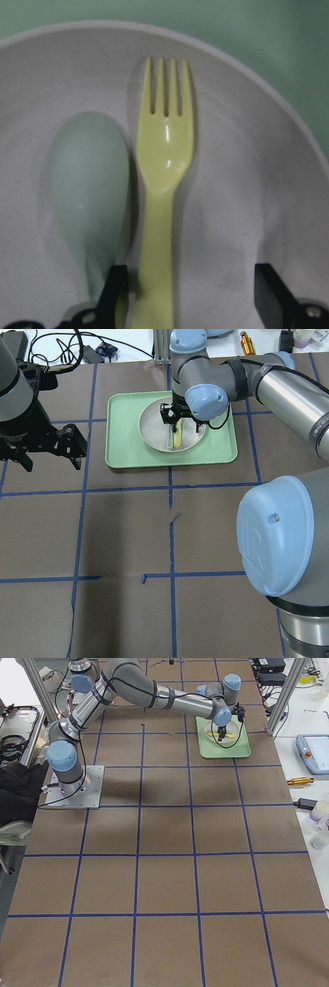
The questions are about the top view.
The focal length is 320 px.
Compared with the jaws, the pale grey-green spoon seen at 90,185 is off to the left.
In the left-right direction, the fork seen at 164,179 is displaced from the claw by 1.3 cm left.
